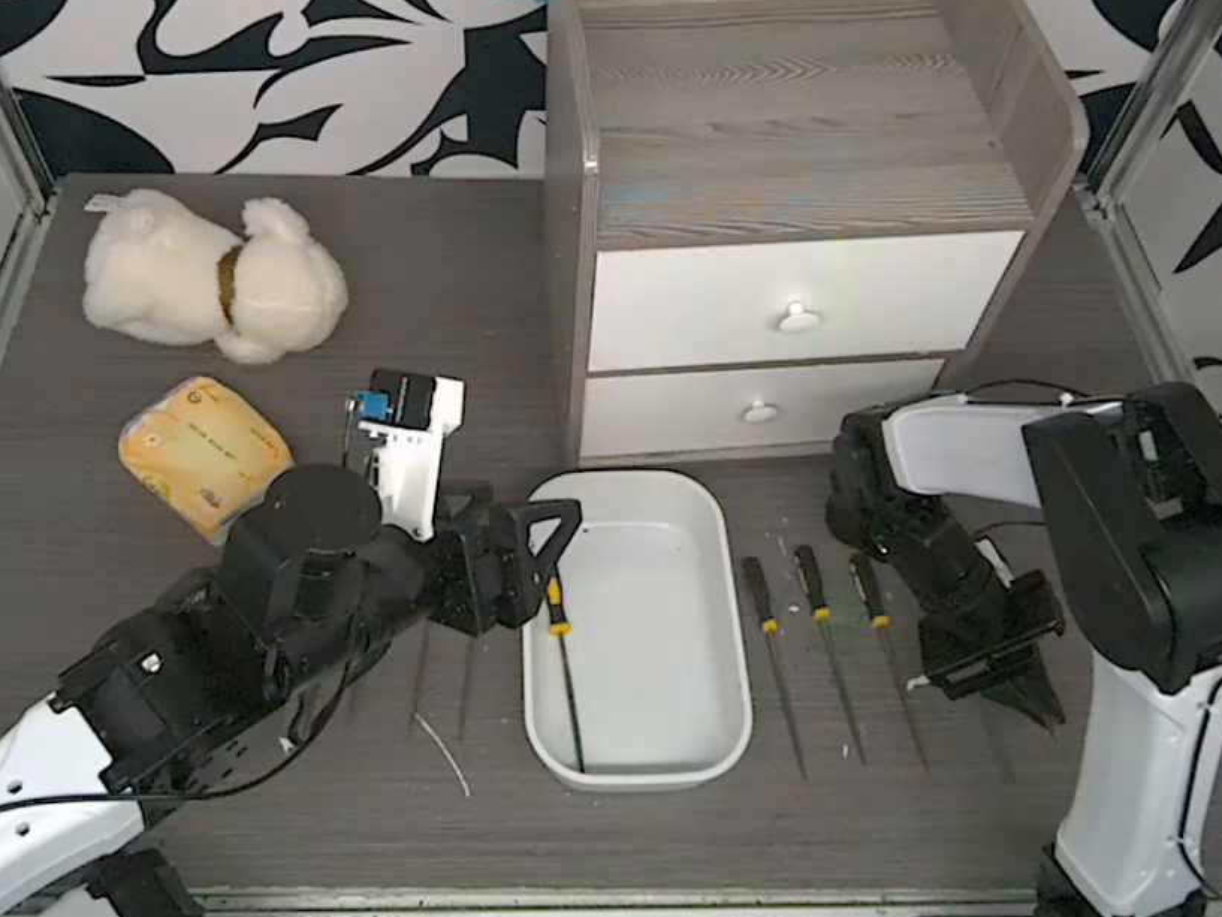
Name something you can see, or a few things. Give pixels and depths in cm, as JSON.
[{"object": "white plush dog toy", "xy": [157, 271], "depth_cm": 99.9}]
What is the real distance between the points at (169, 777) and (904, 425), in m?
0.486
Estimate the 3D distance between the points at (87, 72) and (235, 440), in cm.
45.2
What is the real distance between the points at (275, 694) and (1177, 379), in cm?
97.4
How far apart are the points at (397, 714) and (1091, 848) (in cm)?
47.8
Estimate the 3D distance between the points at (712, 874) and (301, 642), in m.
0.432
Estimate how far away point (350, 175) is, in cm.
125.2
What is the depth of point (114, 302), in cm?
100.7
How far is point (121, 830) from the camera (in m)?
0.501
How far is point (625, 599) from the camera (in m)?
0.926
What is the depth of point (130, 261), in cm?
99.7
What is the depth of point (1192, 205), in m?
1.131
